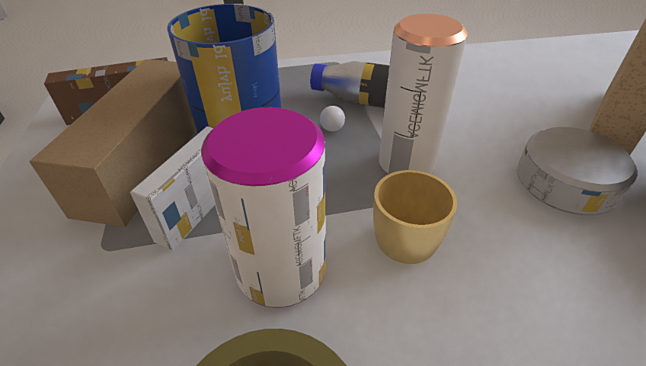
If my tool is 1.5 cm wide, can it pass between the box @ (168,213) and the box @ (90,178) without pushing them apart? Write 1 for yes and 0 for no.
1
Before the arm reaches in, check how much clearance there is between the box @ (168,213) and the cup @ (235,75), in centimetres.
1.2 cm
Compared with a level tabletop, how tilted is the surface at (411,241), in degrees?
87°
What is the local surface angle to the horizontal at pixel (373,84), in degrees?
59°
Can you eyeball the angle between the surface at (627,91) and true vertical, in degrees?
0°
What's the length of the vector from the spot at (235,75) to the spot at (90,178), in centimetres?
13.2 cm
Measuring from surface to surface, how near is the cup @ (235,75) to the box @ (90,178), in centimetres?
1.4 cm
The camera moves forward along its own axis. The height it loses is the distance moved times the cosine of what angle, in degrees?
47°
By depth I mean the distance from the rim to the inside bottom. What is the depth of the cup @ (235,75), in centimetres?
11.5 cm
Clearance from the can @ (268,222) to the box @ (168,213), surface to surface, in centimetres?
5.2 cm
